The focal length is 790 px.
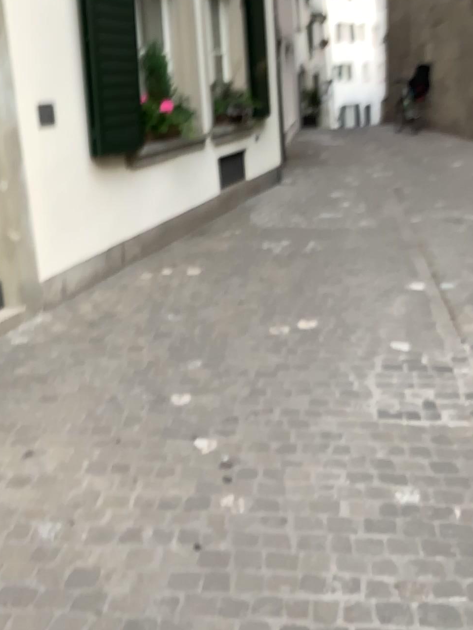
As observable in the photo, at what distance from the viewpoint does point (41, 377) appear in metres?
3.93

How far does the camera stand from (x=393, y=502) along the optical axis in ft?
9.07

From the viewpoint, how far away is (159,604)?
228cm

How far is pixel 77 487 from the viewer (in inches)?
114

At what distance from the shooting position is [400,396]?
11.8 feet

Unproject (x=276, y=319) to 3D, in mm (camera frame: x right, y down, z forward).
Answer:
(235, 24, 4715)

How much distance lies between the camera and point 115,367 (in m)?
4.05

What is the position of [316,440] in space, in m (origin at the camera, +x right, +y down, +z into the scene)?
(0.32, 0.50, 3.23)

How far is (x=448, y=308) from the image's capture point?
4.79 m

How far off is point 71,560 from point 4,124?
2897 millimetres

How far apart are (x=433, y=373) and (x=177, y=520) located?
1.67 m

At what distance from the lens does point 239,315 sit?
4.80 meters

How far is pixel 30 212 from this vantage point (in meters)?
4.84

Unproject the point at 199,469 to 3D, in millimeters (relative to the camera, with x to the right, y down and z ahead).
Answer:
(-142, 583, 3021)

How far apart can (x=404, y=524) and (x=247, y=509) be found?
525 mm
